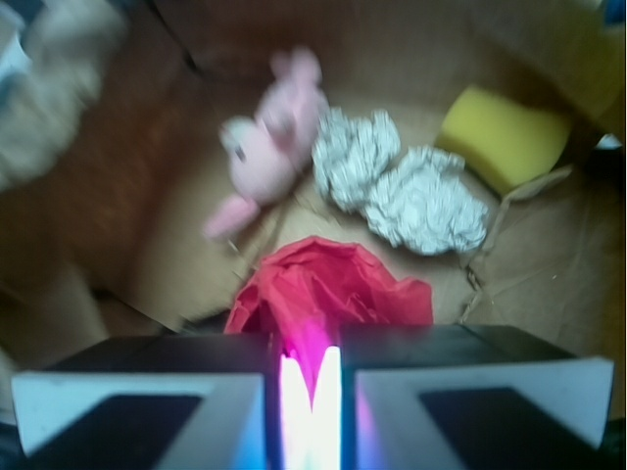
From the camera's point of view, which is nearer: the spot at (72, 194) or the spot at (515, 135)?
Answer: the spot at (515, 135)
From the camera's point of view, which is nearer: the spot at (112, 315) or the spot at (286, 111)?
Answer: the spot at (286, 111)
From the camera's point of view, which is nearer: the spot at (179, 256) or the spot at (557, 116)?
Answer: the spot at (557, 116)
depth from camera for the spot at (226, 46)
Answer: 18.1 cm
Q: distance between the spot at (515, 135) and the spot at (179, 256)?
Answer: 18.7 cm
